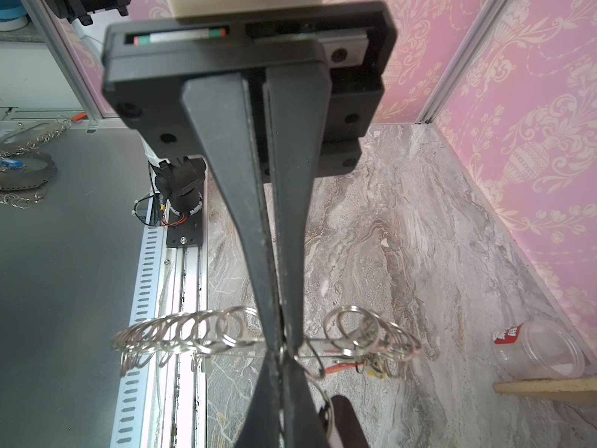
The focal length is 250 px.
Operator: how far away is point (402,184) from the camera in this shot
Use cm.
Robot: 68.9 cm.
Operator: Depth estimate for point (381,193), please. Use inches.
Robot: 26.0 in.
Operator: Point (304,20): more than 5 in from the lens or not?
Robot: No.
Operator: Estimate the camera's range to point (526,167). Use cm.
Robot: 63.1 cm.
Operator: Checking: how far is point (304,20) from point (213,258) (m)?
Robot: 0.469 m.
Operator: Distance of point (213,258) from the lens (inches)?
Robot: 19.7 in.
